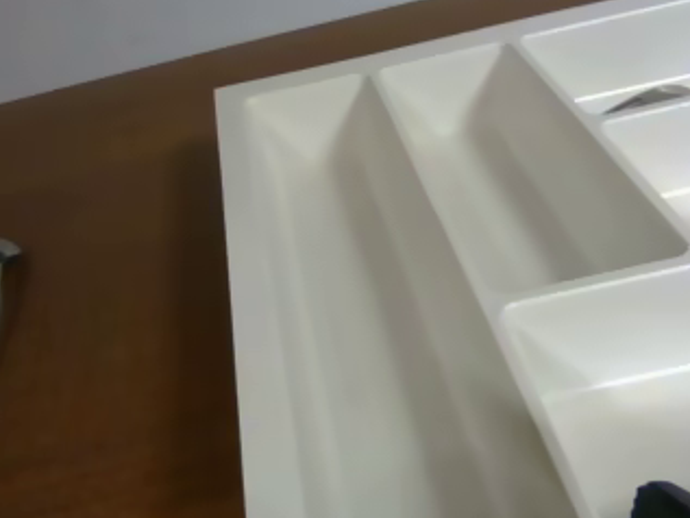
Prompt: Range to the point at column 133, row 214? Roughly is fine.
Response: roughly 42 centimeters

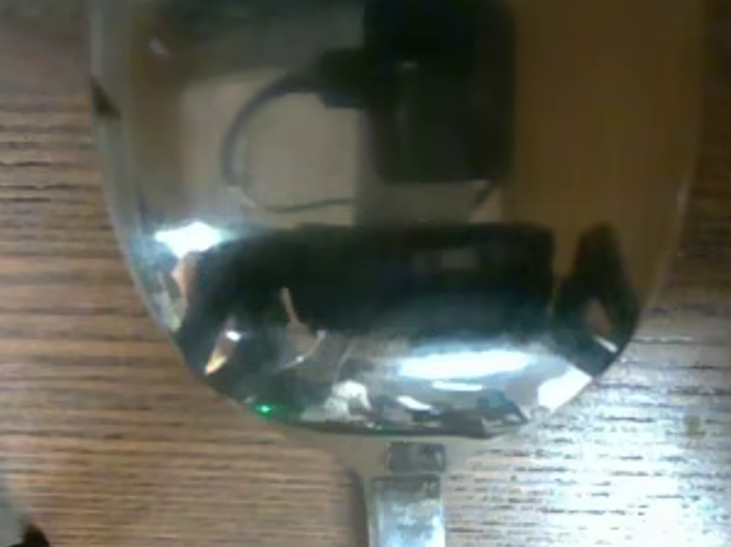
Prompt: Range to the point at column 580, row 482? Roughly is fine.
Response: roughly 9 centimeters

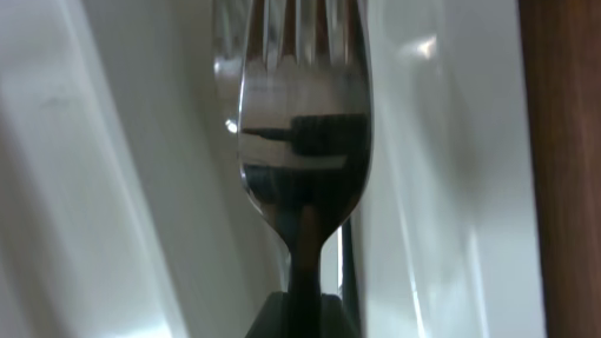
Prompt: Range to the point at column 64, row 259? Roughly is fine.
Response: roughly 17 centimeters

